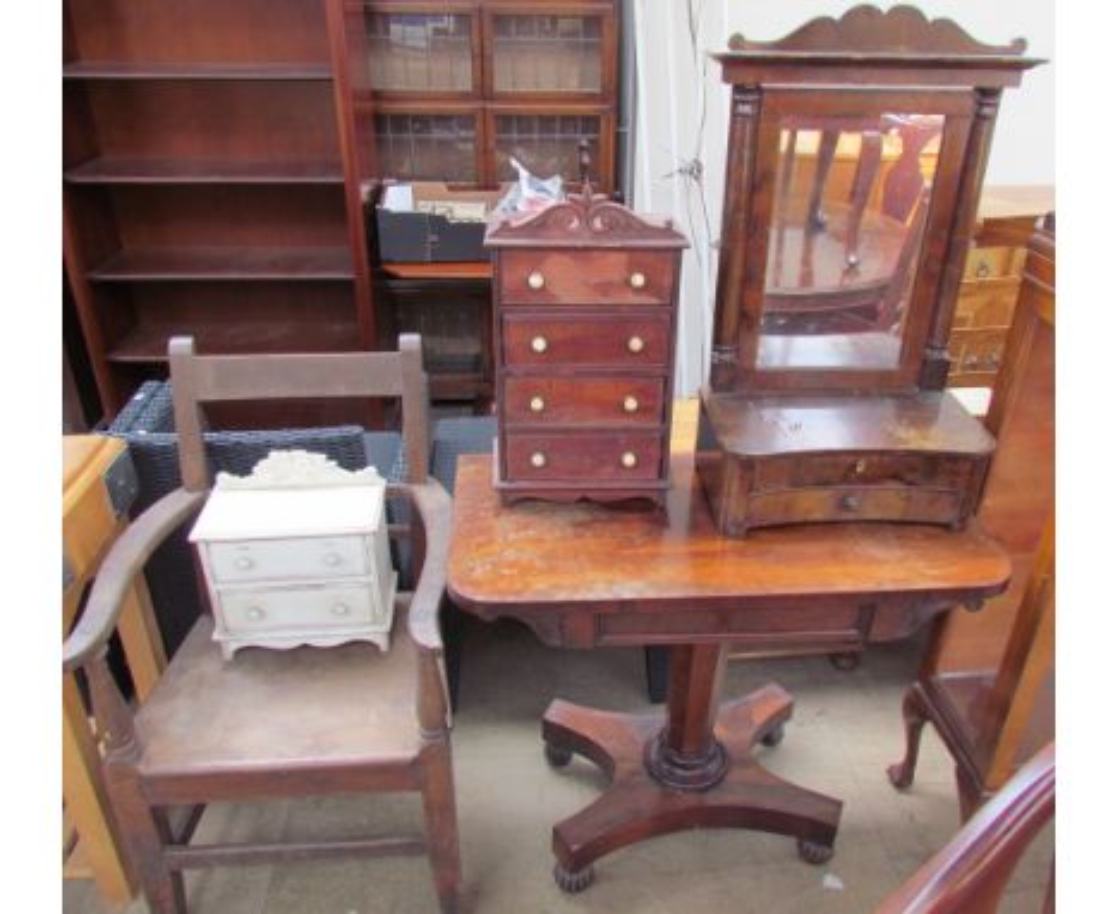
**how far away is the rosewood side table from the camera in this shot**
1.91 meters

**Looking at the mahogany miniature chest of drawers near 585,350, how wide is it?**
0.28 meters

**I'd like the real length of the mahogany miniature chest of drawers near 585,350, please.**
0.49 meters

**From where this photo was taken, how far away is the mahogany miniature chest of drawers near 585,350?**
1.87 meters

**Length of the mirror glass (longest side)?**
0.42 meters

**How long is the table top at its longest point?**
0.91 meters

